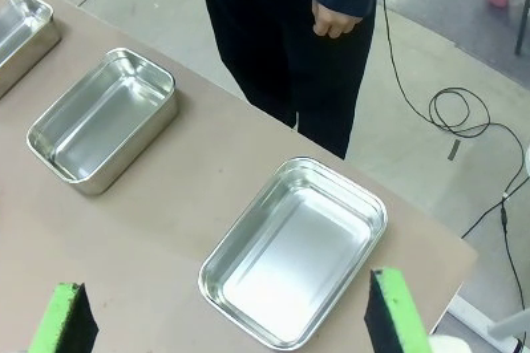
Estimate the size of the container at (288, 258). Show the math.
Real span ~ 18.4 cm
Edge pixels: (239, 324), (347, 180)
Span in pixels = sqrt((347 - 239)**2 + (324 - 180)**2) = 180 px
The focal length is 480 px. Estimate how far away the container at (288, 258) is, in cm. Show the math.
Distance = focal length * real span / span in pixels = 480 * 18.4 / 180 = 49.1 cm
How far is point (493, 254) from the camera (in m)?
1.260
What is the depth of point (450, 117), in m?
1.489
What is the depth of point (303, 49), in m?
0.910
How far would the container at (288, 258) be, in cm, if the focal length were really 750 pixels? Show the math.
Distance = focal length * real span / span in pixels = 750 * 18.4 / 180 = 76.7 cm
